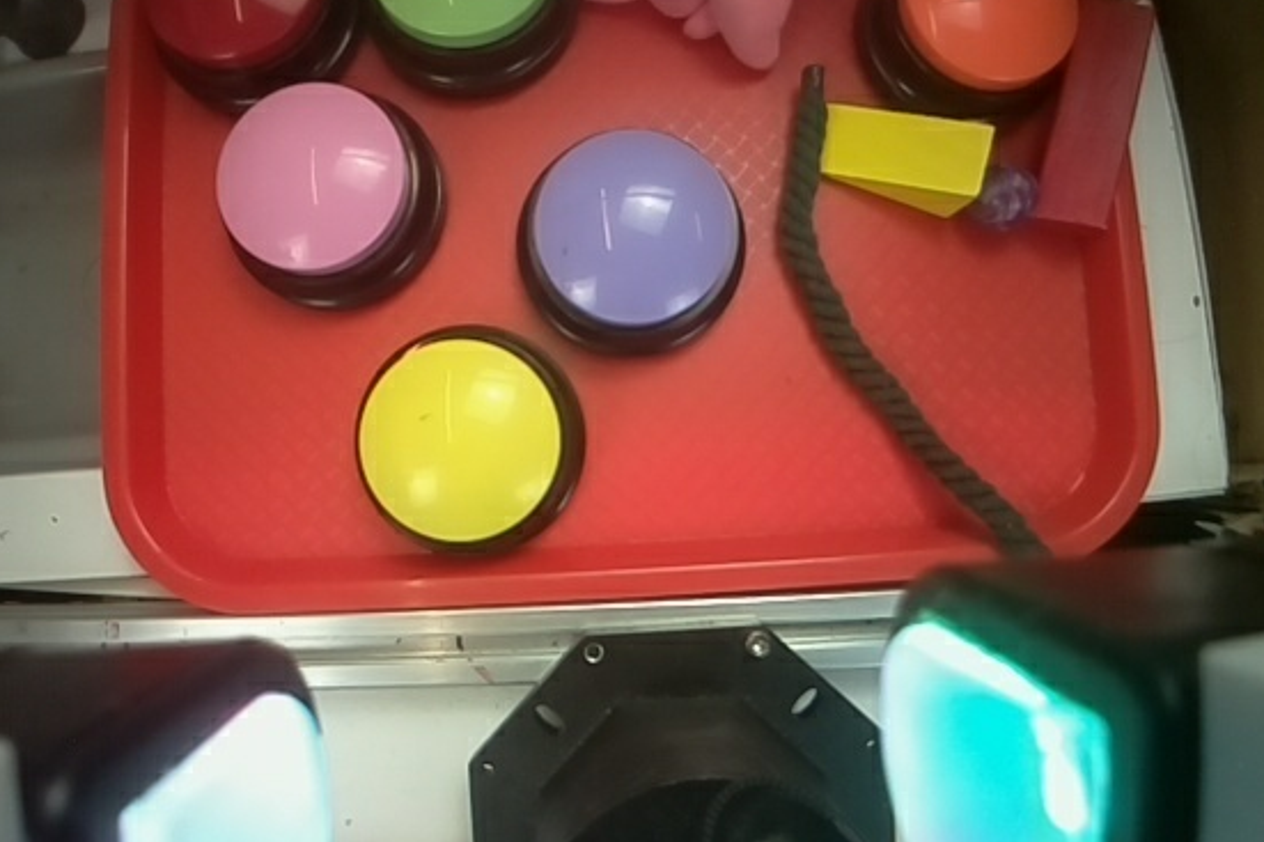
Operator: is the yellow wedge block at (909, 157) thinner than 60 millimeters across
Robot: Yes
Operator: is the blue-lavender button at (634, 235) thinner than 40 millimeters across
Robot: No
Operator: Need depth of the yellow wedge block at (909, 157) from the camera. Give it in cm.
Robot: The camera is 29.2 centimeters from the yellow wedge block at (909, 157).
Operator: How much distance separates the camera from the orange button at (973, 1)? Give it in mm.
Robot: 275 millimeters or so.
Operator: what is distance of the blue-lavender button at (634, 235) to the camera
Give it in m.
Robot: Approximately 0.270 meters.
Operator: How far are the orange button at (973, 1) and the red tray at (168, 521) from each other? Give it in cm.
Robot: My estimate is 37.5 centimeters.
